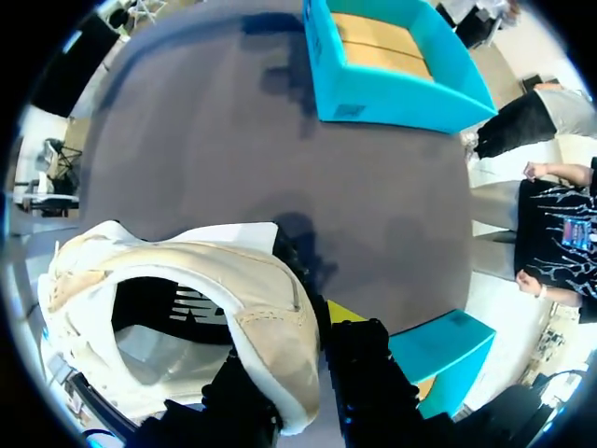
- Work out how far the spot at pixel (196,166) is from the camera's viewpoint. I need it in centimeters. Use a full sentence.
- From the viewpoint of this photo, the spot at pixel (196,166) is 26.9cm away.
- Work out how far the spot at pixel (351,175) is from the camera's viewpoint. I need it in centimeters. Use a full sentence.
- From the viewpoint of this photo, the spot at pixel (351,175) is 29.9cm away.
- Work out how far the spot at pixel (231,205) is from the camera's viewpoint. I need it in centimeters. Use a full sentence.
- From the viewpoint of this photo, the spot at pixel (231,205) is 28.2cm away.
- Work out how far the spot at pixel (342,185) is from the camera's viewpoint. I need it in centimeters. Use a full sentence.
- From the viewpoint of this photo, the spot at pixel (342,185) is 29.9cm away.
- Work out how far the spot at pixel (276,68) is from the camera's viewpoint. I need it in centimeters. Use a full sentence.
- From the viewpoint of this photo, the spot at pixel (276,68) is 26.8cm away.
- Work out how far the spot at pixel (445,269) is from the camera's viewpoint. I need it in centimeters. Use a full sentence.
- From the viewpoint of this photo, the spot at pixel (445,269) is 33.7cm away.
